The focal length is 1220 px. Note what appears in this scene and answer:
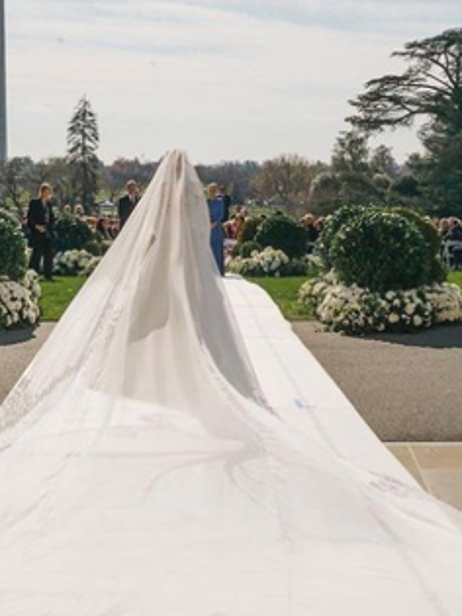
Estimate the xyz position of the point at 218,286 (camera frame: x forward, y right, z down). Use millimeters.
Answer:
(8895, -93, -157)

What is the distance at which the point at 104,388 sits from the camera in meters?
7.47

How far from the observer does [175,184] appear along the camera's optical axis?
9250mm

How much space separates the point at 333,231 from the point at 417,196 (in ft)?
110

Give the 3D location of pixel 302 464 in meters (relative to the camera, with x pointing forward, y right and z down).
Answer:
(6.51, 0.37, 0.82)

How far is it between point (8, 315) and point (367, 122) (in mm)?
36961

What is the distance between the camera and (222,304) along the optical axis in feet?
28.7

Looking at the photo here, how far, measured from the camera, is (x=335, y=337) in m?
15.8

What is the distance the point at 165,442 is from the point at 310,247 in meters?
20.8

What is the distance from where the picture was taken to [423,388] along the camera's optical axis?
12212 mm

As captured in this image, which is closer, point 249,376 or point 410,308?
point 249,376

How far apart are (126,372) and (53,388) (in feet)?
1.66

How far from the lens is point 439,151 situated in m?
49.6

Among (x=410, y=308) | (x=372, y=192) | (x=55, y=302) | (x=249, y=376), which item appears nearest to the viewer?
(x=249, y=376)

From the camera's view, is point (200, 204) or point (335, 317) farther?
point (335, 317)

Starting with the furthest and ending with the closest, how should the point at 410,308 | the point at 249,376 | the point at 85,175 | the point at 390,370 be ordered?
the point at 85,175 → the point at 410,308 → the point at 390,370 → the point at 249,376

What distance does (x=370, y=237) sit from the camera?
54.9ft

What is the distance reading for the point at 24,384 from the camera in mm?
8005

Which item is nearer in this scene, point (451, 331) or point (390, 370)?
point (390, 370)

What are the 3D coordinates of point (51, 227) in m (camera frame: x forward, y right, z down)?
(22.77, -3.36, -1.50)

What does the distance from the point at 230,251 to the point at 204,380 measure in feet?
69.9

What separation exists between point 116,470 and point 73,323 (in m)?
2.33

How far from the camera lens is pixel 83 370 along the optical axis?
25.3ft
